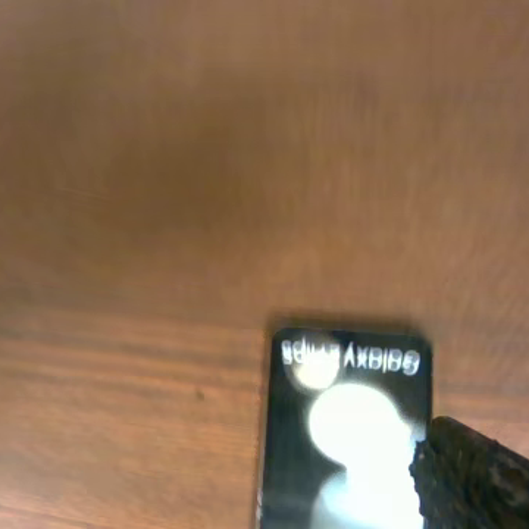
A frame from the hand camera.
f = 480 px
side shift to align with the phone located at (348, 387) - Right by 7 cm.
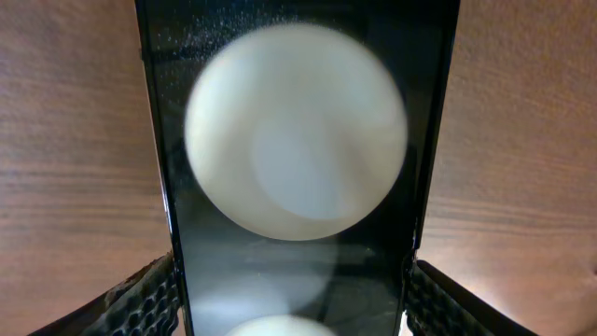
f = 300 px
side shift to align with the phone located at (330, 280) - Right by 1 cm.
